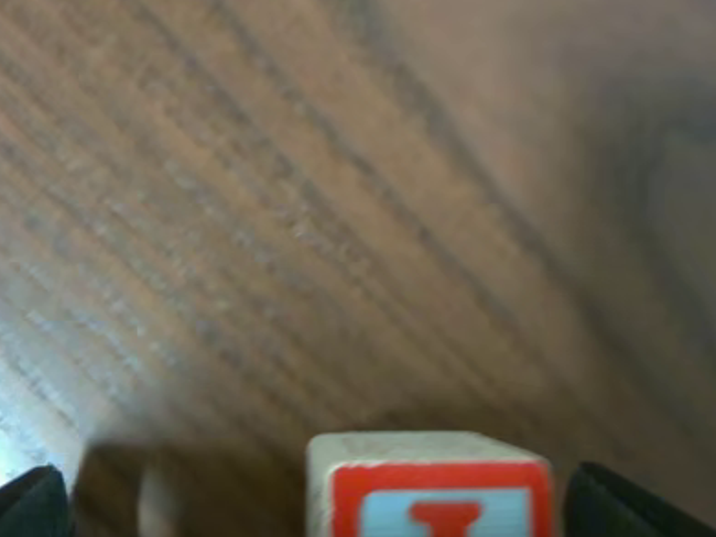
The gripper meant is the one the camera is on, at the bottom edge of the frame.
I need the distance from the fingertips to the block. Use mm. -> 25 mm
